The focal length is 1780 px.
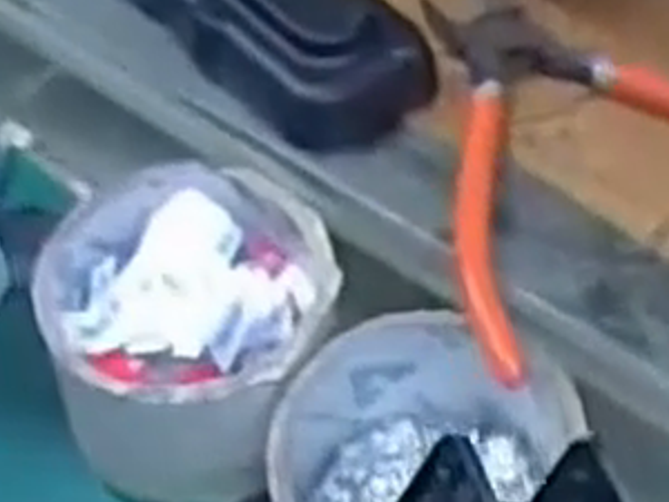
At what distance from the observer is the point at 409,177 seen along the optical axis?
1.688 ft

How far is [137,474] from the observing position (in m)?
0.489

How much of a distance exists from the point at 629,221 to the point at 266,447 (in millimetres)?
119

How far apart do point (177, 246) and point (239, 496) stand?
7.2 cm

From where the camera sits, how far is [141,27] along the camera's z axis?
55.3cm

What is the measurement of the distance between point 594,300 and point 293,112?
105 mm

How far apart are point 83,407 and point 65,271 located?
48 mm

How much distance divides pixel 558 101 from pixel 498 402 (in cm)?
9.4

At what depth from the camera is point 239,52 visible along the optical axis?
0.525 meters

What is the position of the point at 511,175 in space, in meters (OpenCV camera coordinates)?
(0.050, -0.022, 0.506)

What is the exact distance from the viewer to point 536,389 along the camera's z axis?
1.581ft

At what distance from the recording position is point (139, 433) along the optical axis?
1.558 ft

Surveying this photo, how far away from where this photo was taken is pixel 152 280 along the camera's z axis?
0.499 meters

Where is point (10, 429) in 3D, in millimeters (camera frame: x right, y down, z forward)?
(-95, 52, 528)

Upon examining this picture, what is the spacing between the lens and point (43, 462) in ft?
1.724

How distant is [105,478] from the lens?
49.8 centimetres

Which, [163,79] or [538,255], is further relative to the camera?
[163,79]

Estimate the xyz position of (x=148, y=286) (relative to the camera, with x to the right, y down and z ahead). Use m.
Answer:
(-0.052, 0.010, 0.499)

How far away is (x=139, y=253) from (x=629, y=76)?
15.1 centimetres
